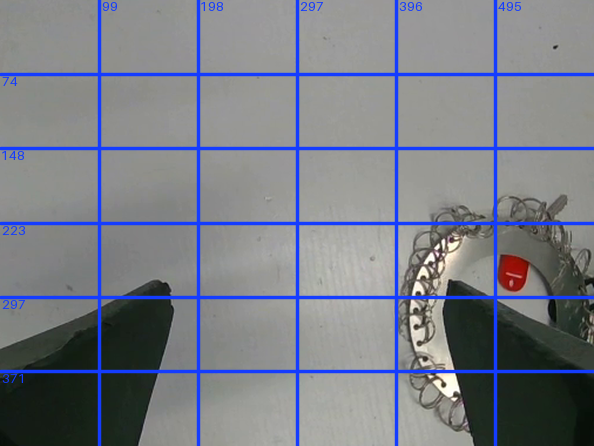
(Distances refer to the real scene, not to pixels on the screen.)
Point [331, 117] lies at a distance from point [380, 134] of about 37 mm.
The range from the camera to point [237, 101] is 311 mm.
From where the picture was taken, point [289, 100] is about 316 mm away.
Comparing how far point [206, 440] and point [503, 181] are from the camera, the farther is point [503, 181].
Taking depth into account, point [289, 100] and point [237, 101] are 35 mm apart.
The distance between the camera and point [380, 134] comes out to 324 mm.
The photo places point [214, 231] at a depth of 300 mm.
